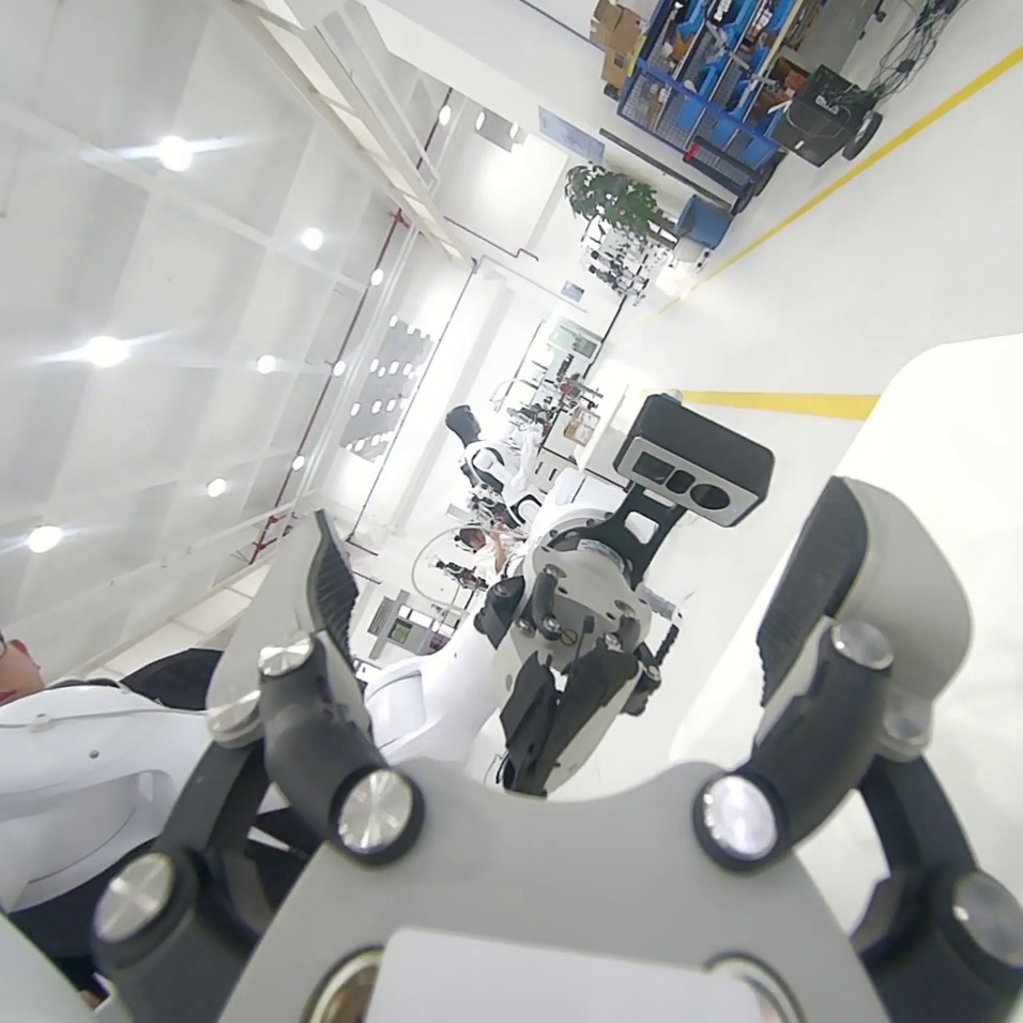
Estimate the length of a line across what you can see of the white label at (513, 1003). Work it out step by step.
Physical size ≈ 3.6 cm
Opposite edges: (371, 1003), (756, 1003)
Apparent size = 756 - 371 = 385 px
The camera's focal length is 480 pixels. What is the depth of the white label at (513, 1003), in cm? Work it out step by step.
Distance from the camera = focal length * physical size / apparent size = 480 * 3.6 / 385 = 4.5 cm
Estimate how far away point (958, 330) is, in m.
1.453
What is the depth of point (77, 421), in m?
4.494
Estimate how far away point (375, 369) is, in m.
7.357
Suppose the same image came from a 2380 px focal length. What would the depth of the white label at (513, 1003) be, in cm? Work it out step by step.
Distance from the camera = focal length * physical size / apparent size = 2380 * 3.6 / 385 = 22.3 cm
